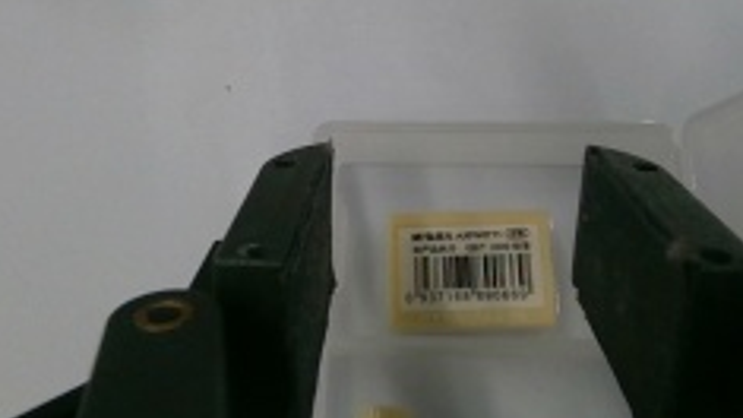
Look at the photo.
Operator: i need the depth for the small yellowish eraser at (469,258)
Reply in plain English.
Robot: The small yellowish eraser at (469,258) lies at roughly 13.3 centimetres from the camera.
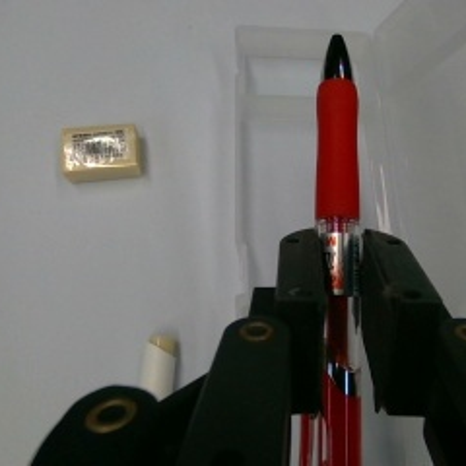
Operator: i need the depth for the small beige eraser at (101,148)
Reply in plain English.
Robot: The small beige eraser at (101,148) lies at roughly 19.0 centimetres from the camera.
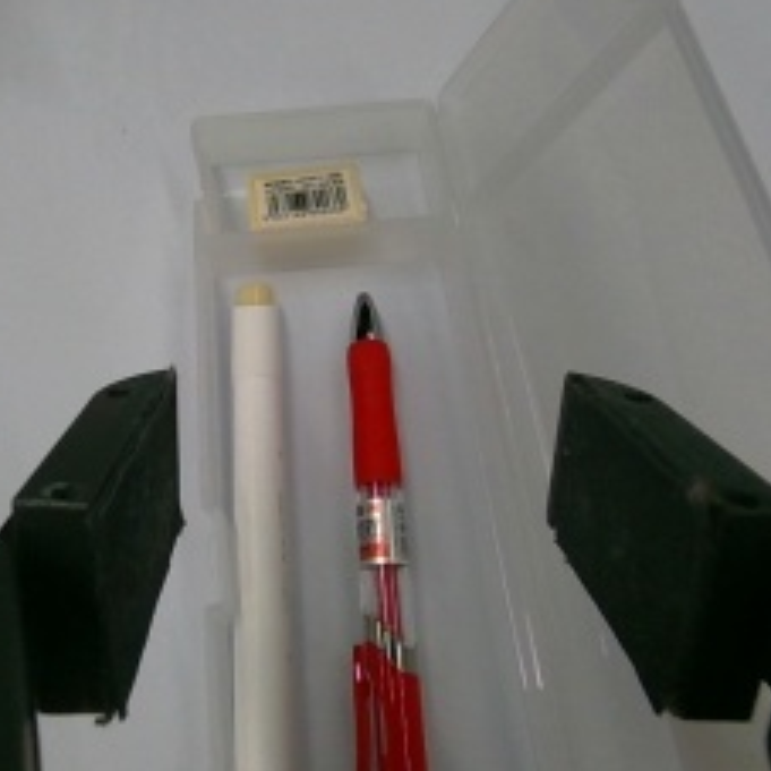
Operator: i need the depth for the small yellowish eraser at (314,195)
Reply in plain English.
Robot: The small yellowish eraser at (314,195) lies at roughly 20.9 centimetres from the camera.
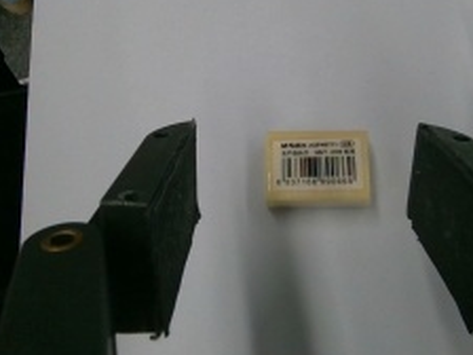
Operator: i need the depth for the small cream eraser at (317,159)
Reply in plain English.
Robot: The small cream eraser at (317,159) lies at roughly 14.2 centimetres from the camera.
